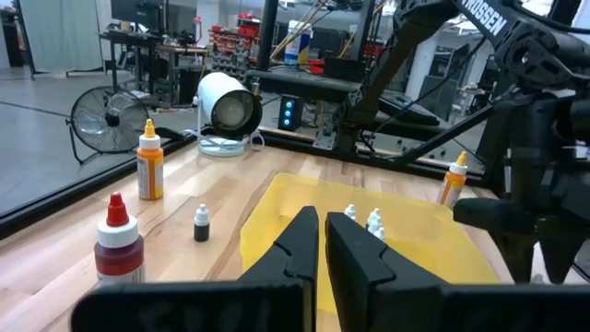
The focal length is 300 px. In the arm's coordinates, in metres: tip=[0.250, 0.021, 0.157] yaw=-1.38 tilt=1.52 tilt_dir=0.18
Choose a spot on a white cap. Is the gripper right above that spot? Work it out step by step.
White cap: pixel (201, 215)
Spot straight below the gripper: below the picture
Error right in the picture ≈ -0.116 m
Error up in the picture ≈ 0.248 m
Picture right, in the arm's axes = (cos(yaw), sin(yaw)) = (cos(-1.38), sin(-1.38)) = (0.190, -0.982)
Picture up, in the arm's axes = (-sin(yaw), cos(yaw)) = (0.982, 0.190)
Move = error right × picture right + error up × picture up = -0.116 × (0.190, -0.982) + 0.248 × (0.982, 0.190) = (0.221, 0.161) m
New position = tip + move = (0.250, 0.021) + (0.221, 0.161) = (0.471, 0.182) m
Distance to move = √(0.221² + 0.161²) = 0.273 m
Lined up (within 0.02 m)? 0.273 ≥ 0.02, so no
